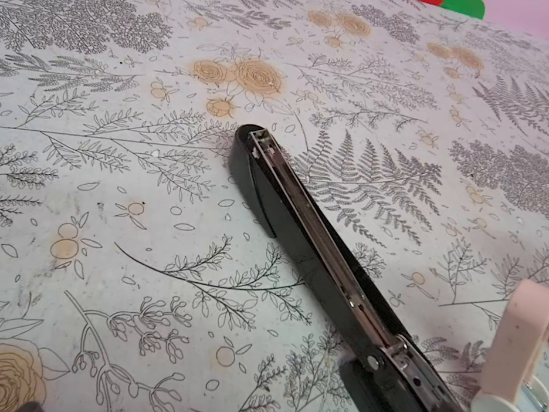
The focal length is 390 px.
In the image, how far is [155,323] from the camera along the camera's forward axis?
18.5 centimetres

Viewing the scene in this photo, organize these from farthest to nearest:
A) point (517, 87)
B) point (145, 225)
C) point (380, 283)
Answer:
point (517, 87) → point (380, 283) → point (145, 225)

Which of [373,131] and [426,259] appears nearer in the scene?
[426,259]

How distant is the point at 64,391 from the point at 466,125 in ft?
1.251

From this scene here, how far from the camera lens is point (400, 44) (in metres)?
0.446

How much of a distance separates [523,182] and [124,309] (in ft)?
1.128

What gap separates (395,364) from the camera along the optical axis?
7.21 inches

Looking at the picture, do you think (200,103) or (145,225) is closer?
(145,225)

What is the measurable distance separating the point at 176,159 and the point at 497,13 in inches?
23.03

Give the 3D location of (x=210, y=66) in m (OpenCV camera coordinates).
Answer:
(-0.054, -0.106, 0.315)

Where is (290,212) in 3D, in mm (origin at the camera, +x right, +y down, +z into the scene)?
(7, 3, 216)

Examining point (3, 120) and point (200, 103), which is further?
point (200, 103)

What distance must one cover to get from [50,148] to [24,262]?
70mm

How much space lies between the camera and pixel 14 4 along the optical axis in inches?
11.01

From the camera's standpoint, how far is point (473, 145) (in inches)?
14.57

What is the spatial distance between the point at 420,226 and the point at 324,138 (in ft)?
0.303

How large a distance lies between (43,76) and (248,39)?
179mm

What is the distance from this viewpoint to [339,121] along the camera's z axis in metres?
0.327

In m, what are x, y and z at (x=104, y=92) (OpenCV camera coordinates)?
(-0.118, -0.073, 0.259)

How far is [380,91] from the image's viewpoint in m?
0.375

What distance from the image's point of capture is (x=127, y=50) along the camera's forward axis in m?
0.292

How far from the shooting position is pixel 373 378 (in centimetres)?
19.1

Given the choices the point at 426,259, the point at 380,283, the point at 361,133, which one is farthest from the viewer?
the point at 361,133
